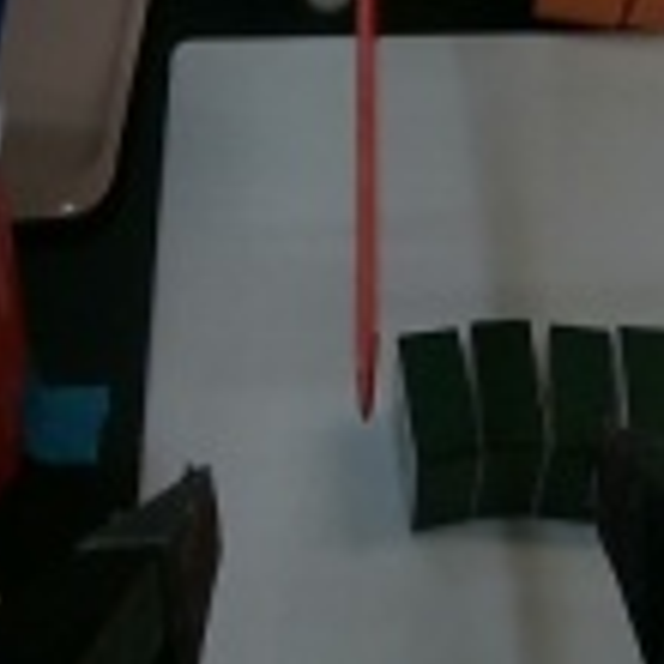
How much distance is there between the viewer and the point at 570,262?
0.369 meters

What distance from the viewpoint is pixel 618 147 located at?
39.8 cm

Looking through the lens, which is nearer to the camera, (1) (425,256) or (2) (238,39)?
(1) (425,256)

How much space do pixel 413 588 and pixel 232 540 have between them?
0.062 meters

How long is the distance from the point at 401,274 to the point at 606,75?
0.430 feet

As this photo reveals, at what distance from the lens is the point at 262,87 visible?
420 mm

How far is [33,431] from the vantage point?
33.6 centimetres

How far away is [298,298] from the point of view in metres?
0.362

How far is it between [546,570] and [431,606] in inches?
1.57

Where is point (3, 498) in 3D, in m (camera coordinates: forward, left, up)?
(0.329, 0.114, -0.043)

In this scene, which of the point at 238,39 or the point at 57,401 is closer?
the point at 57,401

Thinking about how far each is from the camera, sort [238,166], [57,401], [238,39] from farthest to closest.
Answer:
[238,39]
[238,166]
[57,401]

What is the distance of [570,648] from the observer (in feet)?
0.963

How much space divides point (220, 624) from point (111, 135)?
0.173m

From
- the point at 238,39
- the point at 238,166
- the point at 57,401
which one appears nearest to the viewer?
the point at 57,401

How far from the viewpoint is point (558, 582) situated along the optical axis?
0.998 feet

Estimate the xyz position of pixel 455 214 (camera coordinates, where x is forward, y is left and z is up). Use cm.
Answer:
(38.2, -5.1, 3.6)

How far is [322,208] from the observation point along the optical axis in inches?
15.12

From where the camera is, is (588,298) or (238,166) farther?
(238,166)

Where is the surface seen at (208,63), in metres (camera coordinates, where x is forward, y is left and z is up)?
(0.430, 0.056, 0.092)

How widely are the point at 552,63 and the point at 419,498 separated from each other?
0.646 feet

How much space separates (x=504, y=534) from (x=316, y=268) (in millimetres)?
110

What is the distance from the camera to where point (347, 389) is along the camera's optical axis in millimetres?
342
